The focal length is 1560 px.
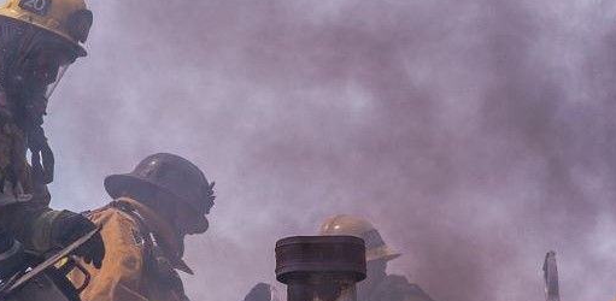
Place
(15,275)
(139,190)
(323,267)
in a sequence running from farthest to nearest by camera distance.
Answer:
(139,190) > (15,275) > (323,267)

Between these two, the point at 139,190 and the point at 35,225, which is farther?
the point at 139,190

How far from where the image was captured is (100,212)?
1251 cm

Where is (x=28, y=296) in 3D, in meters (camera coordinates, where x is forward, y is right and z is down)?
(10.12, -1.81, 0.95)

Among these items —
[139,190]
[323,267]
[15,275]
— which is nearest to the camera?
[323,267]

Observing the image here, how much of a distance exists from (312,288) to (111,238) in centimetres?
497

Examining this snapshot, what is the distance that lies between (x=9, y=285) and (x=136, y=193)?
120 inches

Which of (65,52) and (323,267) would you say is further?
(65,52)

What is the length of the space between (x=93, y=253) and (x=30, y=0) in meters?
2.10

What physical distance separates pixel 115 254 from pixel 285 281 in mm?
4692

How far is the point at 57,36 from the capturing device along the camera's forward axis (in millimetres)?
11325

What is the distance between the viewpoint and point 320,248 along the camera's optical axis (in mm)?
7305

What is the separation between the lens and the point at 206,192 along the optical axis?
43.8 feet

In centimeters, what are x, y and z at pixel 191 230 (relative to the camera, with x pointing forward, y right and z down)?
(1328, -99, 68)

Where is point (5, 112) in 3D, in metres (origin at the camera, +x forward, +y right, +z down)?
(10.31, -1.99, -0.25)

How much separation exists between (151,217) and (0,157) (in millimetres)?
2695

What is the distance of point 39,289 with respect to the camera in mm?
10196

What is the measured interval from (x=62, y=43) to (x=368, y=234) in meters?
5.36

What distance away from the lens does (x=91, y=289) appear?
462 inches

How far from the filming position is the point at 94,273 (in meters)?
11.8

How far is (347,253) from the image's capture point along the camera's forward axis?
7.37m

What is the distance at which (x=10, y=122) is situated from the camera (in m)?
10.4

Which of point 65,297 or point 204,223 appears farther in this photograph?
point 204,223
